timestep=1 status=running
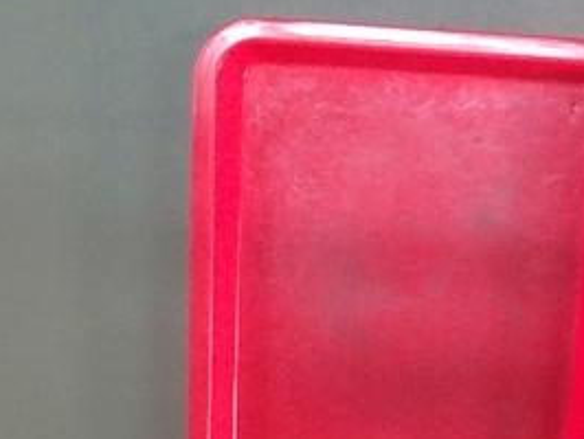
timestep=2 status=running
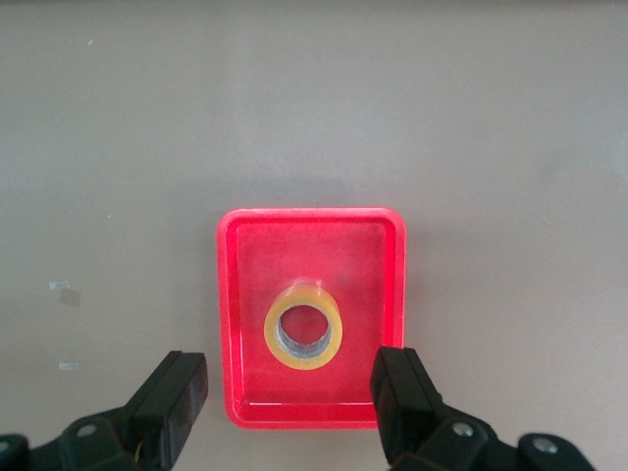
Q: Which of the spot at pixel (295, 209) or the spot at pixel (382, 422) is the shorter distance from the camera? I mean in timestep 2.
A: The spot at pixel (382, 422), by the look of it.
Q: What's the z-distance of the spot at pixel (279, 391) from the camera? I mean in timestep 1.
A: 55.4 centimetres from the camera.
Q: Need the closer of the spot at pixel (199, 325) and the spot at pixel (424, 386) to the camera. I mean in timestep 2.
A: The spot at pixel (424, 386) is closer.
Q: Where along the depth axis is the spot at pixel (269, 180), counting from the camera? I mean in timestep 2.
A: Approximately 55.0 centimetres.
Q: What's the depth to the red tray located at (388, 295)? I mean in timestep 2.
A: About 55.8 centimetres.
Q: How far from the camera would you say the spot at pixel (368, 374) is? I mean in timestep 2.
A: I'd say 58.3 centimetres.
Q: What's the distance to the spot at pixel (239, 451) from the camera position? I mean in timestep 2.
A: I'd estimate 60.5 centimetres.
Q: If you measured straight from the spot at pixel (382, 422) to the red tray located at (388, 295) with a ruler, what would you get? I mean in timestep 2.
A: About 39.8 centimetres apart.
